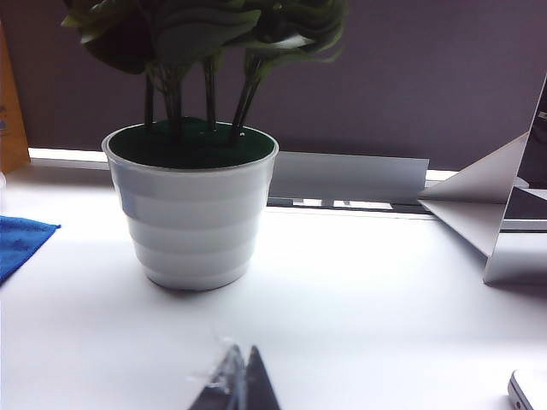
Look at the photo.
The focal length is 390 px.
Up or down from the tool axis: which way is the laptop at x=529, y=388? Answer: down
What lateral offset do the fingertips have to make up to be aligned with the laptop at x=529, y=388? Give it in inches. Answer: 7.2 to the right
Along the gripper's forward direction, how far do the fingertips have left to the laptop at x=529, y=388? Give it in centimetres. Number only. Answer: 11.3
